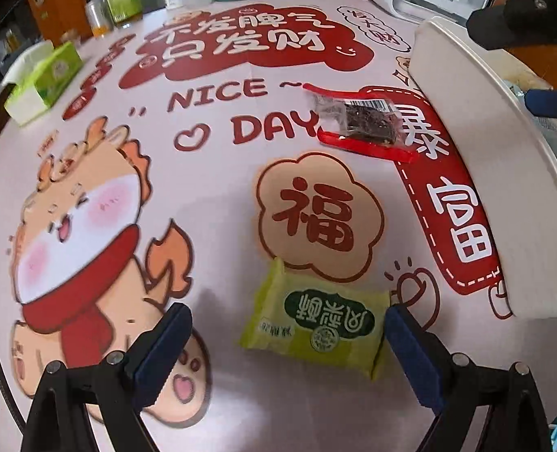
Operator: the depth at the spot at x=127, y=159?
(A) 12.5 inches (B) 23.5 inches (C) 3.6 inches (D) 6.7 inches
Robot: (D) 6.7 inches
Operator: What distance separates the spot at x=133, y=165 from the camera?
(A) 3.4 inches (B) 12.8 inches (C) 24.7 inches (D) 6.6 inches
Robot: (D) 6.6 inches
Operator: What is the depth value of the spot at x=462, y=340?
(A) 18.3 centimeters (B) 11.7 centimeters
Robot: (B) 11.7 centimeters
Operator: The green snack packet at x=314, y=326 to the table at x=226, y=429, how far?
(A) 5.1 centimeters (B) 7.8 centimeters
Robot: (B) 7.8 centimeters
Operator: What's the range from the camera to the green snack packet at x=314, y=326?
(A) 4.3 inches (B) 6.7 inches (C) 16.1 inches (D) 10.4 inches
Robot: (A) 4.3 inches
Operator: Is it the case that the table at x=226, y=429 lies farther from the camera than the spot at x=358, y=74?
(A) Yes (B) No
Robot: (B) No
